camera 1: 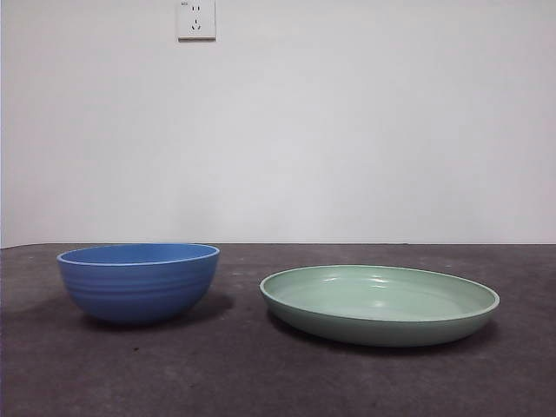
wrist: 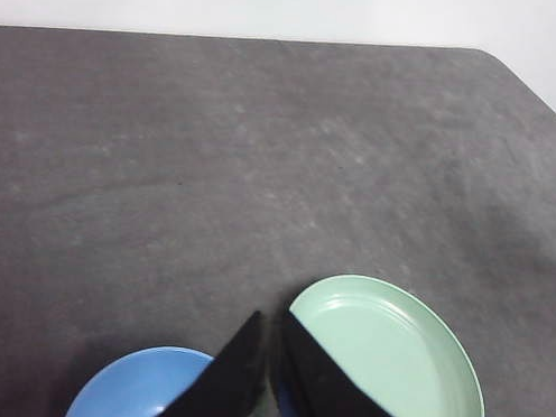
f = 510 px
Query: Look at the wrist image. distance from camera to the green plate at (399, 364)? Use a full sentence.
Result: The green plate at (399, 364) sits 0.491 m from the camera.
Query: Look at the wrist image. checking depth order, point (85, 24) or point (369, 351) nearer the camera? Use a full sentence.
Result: Comparing how far point (85, 24) and point (369, 351) are from the camera, the nearer is point (369, 351).
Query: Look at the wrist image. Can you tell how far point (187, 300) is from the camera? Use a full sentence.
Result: The distance from the camera to point (187, 300) is 0.464 m.
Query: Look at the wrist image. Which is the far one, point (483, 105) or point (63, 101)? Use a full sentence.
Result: Of point (483, 105) and point (63, 101), the one sitting further away is point (483, 105).
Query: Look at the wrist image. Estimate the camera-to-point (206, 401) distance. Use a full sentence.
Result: The distance between the lens and point (206, 401) is 0.082 m.
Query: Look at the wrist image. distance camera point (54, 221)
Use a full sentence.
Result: Point (54, 221) sits 0.472 m from the camera.
